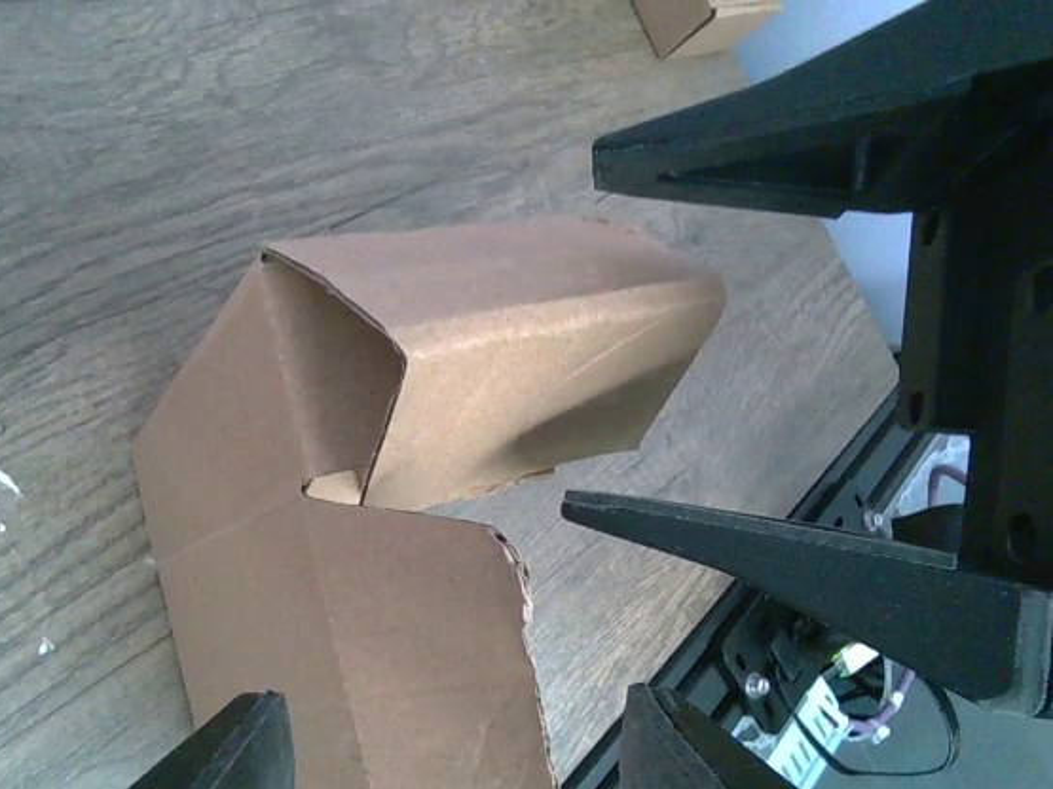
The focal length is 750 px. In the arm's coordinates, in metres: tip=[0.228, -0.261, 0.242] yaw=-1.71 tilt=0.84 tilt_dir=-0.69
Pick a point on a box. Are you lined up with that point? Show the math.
Box: pixel (556, 368)
Spot straight below the gripper: (159, 682)
Offset right in the picture ≈ 0.037 m
Offset up in the picture ≈ 0.065 m
Picture right, in the arm's axes = (cos(yaw), sin(yaw)) = (cos(-1.71), sin(-1.71)) = (-0.139, -0.990)
Picture up, in the arm's axes = (-sin(yaw), cos(yaw)) = (0.990, -0.139)
Move = offset right × picture right + offset up × picture up = 0.037 × (-0.139, -0.990) + 0.065 × (0.990, -0.139) = (0.059, -0.046) m
Target = tip + move = (0.228, -0.261) + (0.059, -0.046) = (0.287, -0.307) m
Length of the move = √(0.059² + (-0.046)²) = 0.075 m
Lined up (within 0.02 m)? 0.075 ≥ 0.02, so no
